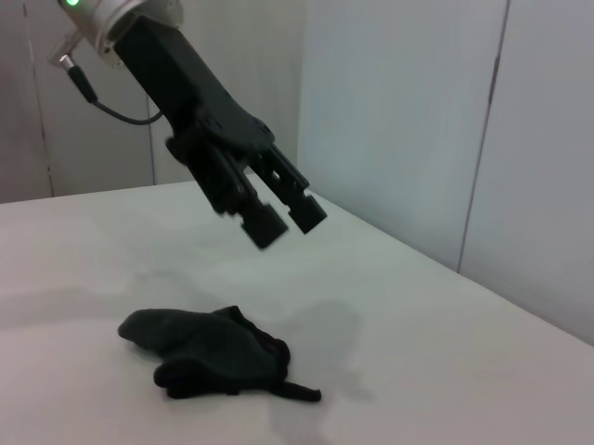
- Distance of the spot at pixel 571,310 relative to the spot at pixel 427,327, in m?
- 0.154 m.
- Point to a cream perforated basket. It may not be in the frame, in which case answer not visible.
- not visible
